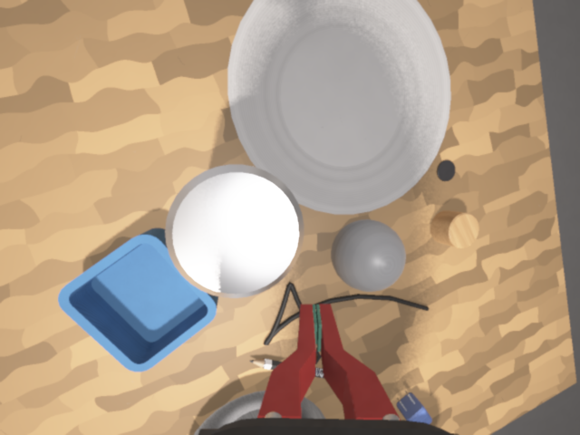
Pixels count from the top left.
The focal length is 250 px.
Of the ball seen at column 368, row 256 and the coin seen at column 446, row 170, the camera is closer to the ball.
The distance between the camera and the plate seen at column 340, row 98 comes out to 238mm.
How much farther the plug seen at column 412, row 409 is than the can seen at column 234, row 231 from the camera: 171mm.
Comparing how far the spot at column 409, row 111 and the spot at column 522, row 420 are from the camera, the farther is the spot at column 522, row 420.
